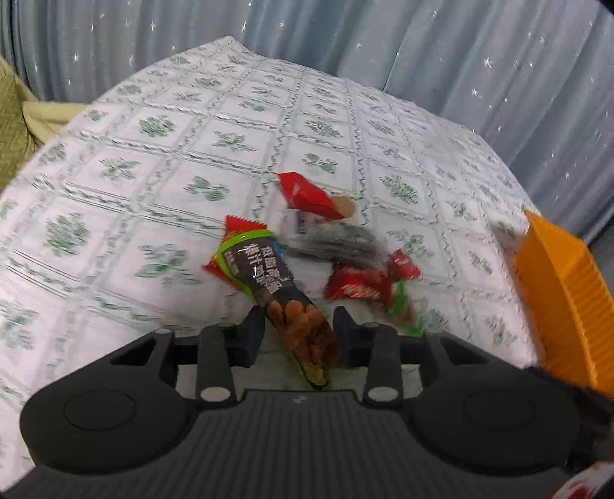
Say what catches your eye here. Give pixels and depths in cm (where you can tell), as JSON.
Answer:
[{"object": "green-ended candy", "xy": [403, 307], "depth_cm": 19.6}, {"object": "long dark snack packet", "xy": [284, 292], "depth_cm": 16.0}, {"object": "red packet", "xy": [307, 196], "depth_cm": 23.2}, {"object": "clear grey packet", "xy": [334, 242]}, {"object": "tray", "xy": [557, 276]}]

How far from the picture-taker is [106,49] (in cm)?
58.0

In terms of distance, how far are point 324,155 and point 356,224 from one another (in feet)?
0.358

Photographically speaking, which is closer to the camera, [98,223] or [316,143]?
[98,223]

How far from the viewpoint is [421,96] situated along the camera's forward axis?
68.9cm

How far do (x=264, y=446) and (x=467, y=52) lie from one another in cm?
88.5

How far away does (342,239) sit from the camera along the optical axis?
0.218m

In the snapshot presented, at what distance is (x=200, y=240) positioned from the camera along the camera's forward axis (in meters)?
0.208

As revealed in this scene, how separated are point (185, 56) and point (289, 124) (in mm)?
335

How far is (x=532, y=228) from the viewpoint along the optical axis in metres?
0.259

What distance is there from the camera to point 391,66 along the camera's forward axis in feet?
1.986

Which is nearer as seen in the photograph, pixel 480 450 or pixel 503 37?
pixel 480 450

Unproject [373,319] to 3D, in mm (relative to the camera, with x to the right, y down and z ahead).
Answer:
(55, 56, 202)

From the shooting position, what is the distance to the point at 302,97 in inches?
17.32

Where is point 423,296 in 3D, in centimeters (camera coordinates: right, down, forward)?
(10.7, 4.6, 23.0)

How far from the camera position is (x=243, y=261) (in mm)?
183

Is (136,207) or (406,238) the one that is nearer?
(136,207)

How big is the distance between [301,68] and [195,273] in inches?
23.13
